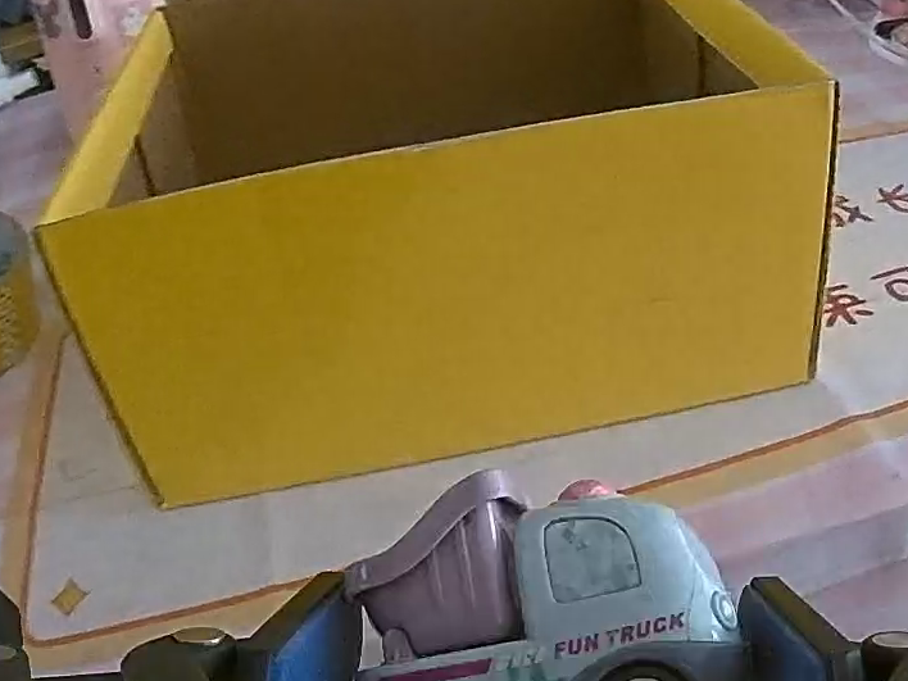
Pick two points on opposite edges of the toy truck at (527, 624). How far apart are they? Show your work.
Real size ~ 4.6 cm
Edge pixels: (382, 653), (725, 585)
Size in pixels = sqrt((725 - 382)**2 + (653 - 585)**2) = 350 px
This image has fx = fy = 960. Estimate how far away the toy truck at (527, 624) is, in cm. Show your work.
Distance = focal length * real size / size in pixels = 960 * 4.6 / 350 = 12.6 cm
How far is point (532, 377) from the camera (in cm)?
31.2
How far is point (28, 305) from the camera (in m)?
0.402
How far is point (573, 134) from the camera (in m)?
0.259
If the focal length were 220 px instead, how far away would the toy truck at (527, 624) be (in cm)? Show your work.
Distance = focal length * real size / size in pixels = 220 * 4.6 / 350 = 2.9 cm
